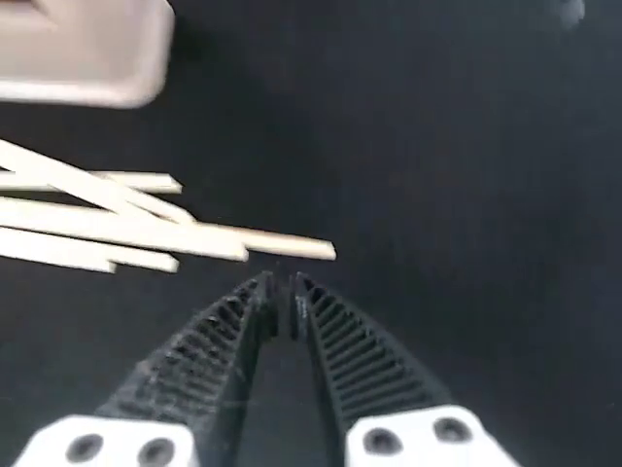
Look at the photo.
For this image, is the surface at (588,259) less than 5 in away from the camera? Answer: No.
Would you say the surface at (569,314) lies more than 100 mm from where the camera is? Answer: Yes.
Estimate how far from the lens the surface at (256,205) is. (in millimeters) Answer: Around 204 mm.
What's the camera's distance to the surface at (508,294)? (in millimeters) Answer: Looks like 203 mm.
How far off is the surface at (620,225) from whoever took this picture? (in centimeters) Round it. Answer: Around 22 cm.
